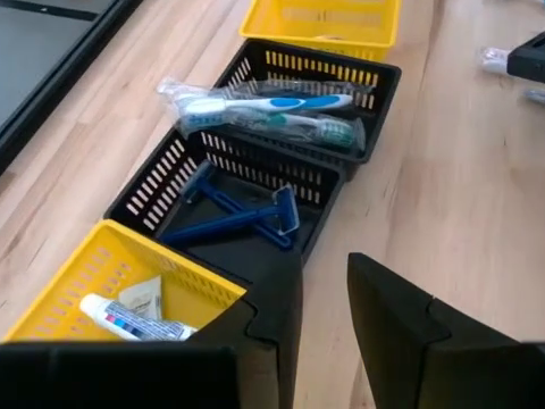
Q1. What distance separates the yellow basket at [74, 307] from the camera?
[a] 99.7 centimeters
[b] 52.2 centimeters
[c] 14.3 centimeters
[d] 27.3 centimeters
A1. [d] 27.3 centimeters

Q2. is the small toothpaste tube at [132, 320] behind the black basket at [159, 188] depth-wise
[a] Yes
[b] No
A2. [b] No

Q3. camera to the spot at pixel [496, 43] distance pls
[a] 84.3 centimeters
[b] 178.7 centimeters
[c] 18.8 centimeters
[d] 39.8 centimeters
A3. [d] 39.8 centimeters

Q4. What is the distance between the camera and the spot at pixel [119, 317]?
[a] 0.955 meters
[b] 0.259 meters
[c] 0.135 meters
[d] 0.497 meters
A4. [b] 0.259 meters

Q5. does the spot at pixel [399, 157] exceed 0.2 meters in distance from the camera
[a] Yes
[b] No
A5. [a] Yes

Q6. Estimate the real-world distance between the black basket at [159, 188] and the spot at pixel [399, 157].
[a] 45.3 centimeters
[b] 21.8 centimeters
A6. [b] 21.8 centimeters

